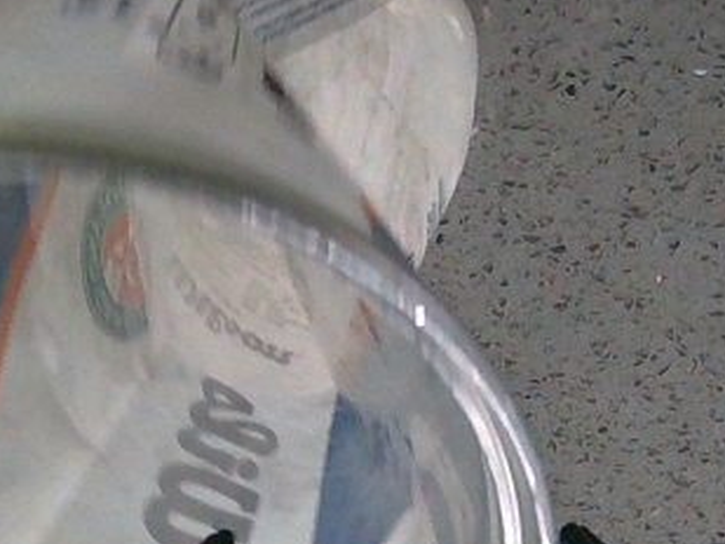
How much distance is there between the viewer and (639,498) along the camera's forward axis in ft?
0.933

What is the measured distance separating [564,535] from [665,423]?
192 mm

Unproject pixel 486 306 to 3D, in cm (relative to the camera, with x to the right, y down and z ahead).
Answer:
(3.6, 1.0, 27.7)

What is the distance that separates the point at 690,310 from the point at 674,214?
0.090ft

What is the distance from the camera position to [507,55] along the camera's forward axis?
0.827ft

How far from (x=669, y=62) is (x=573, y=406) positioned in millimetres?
100

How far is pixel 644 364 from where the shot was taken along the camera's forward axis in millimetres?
270

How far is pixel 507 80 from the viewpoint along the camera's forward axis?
254 millimetres

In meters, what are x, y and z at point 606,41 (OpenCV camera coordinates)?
(0.060, -0.057, 0.244)

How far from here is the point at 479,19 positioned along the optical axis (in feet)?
0.822

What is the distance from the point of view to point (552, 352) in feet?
0.907

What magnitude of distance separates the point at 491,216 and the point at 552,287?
0.087 feet

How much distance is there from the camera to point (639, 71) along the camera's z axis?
245 millimetres

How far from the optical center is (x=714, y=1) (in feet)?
0.772

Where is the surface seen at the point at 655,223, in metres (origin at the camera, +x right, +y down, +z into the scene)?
(0.077, -0.012, 0.256)

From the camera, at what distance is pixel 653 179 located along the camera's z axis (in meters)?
0.253
